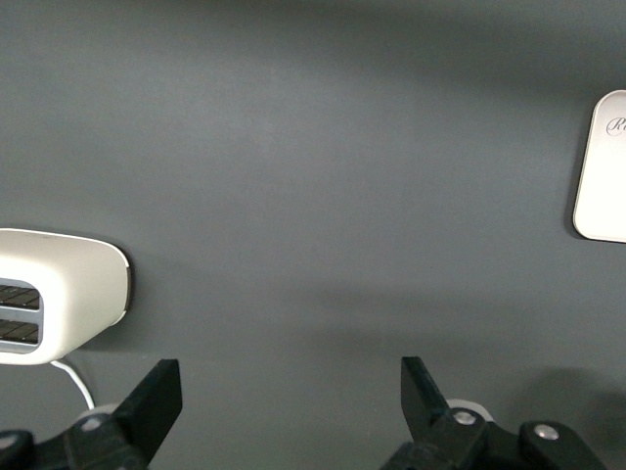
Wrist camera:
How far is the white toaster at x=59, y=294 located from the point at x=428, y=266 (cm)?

49.2

